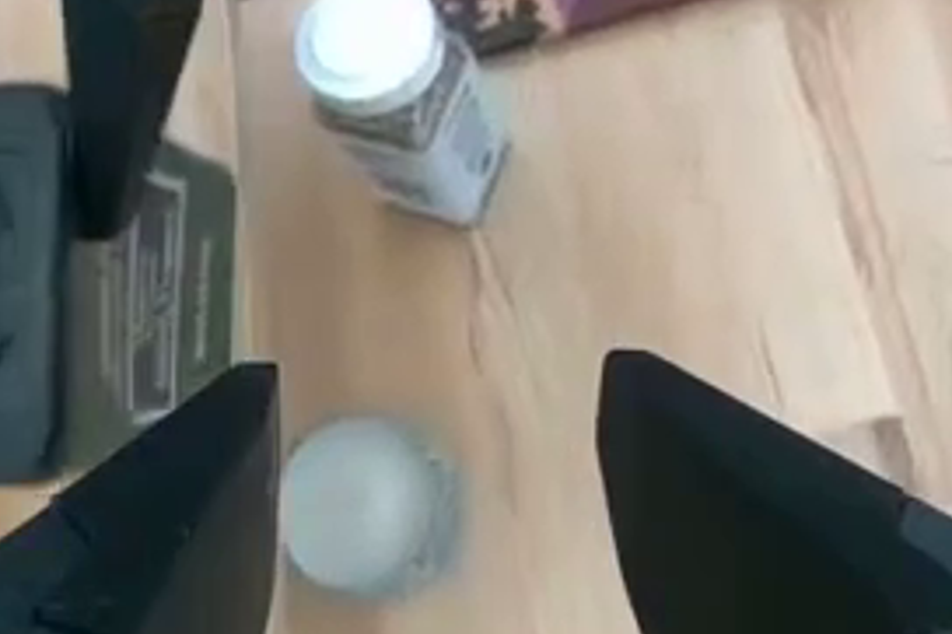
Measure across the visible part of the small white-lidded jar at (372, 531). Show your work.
True size: about 5.6 cm
Edges: (372, 418), (372, 597)
Size in pixels = 597 - 418 = 179 px
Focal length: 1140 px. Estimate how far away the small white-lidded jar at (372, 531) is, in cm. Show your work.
Distance = focal length * true size / size in pixels = 1140 * 5.6 / 179 = 35.7 cm
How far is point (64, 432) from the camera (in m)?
0.157
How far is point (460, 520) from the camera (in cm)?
37.7
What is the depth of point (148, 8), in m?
0.155
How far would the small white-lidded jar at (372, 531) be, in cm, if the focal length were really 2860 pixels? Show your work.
Distance = focal length * true size / size in pixels = 2860 * 5.6 / 179 = 89.5 cm
